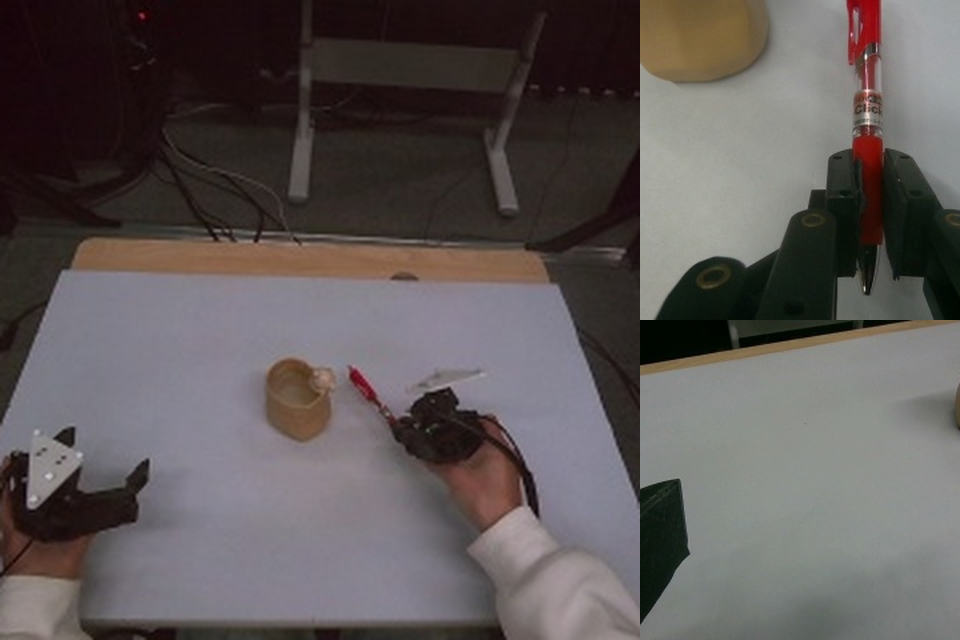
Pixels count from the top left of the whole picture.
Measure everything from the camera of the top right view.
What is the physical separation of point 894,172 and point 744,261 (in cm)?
7.9

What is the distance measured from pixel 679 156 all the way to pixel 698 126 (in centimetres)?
1.8

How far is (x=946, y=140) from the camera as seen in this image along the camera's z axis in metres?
0.13

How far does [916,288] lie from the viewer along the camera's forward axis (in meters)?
0.11

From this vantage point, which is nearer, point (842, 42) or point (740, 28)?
point (740, 28)

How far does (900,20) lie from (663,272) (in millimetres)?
177

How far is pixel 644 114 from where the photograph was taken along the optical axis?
165 millimetres

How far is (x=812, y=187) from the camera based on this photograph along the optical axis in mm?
136

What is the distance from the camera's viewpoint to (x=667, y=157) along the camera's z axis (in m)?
0.15

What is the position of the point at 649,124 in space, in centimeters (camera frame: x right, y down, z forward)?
(-7.7, -1.8, 16.2)

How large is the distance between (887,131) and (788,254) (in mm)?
97

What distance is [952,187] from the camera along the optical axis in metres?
0.12

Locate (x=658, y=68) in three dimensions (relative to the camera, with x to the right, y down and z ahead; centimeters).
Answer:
(-6.8, -4.5, 15.2)

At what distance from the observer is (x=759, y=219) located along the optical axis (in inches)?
5.29

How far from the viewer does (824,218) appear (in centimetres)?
7.3

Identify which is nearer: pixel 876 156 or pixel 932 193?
pixel 932 193

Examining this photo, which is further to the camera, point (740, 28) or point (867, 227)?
point (740, 28)
